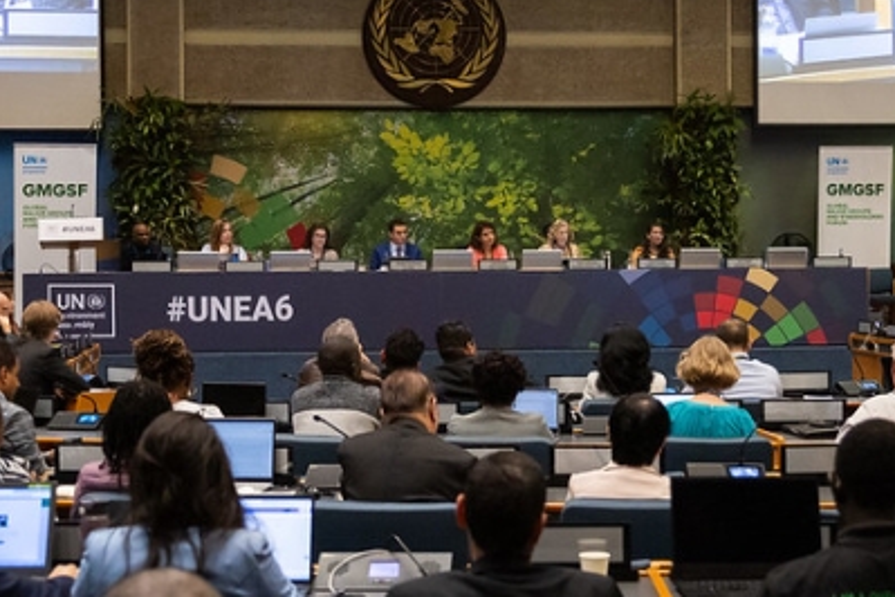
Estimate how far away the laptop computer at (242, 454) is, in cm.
671.1
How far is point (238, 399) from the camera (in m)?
9.422
